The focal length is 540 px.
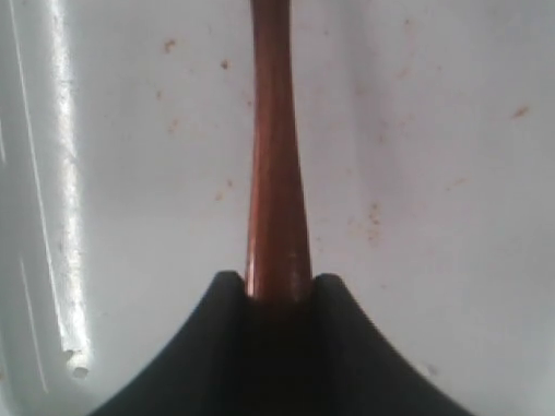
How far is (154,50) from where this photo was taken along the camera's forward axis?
167 millimetres

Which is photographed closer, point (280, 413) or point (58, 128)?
point (280, 413)

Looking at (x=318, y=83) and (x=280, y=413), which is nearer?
(x=280, y=413)

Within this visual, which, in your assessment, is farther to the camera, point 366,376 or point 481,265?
point 481,265

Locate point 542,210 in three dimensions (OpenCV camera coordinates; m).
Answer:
(0.083, 0.001, 0.170)

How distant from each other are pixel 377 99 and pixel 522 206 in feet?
0.186

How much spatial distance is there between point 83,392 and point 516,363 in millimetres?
145

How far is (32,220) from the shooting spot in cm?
17.7

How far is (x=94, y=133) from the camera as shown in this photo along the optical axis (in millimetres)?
171

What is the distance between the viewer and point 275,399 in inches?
4.16

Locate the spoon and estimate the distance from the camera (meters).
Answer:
(275, 142), 0.112 meters

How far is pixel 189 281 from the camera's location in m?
0.179

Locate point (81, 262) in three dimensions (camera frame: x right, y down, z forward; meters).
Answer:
(-0.065, 0.018, 0.179)

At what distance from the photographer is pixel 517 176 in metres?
0.169

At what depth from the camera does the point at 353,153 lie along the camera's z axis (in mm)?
169

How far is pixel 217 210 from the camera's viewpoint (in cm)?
17.4

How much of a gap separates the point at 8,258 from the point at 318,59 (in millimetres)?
119

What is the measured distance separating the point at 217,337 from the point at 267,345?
0.057 ft
